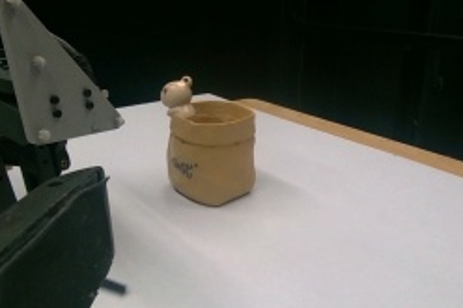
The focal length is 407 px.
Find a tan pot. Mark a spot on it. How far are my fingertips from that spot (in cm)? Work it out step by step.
Where the fingertips would meet: at (302, 177), depth ≈ 11.2 cm
Tan pot: at (211, 157), depth ≈ 34.2 cm
Forward = object depth - fingertip depth = 34.2 - 11.2 = 23.0 cm
Right of the fingertips ≈ -5.8 cm
Down from the fingertips ≈ -0.3 cm
Total distance = sqrt(forward^2 + right^2 + down^2) = sqrt(23.0^2 + (-5.8)^2 + (-0.3)^2) = 23.7 cm
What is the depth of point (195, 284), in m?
0.263
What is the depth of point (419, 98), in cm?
150.5
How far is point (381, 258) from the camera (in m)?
0.296
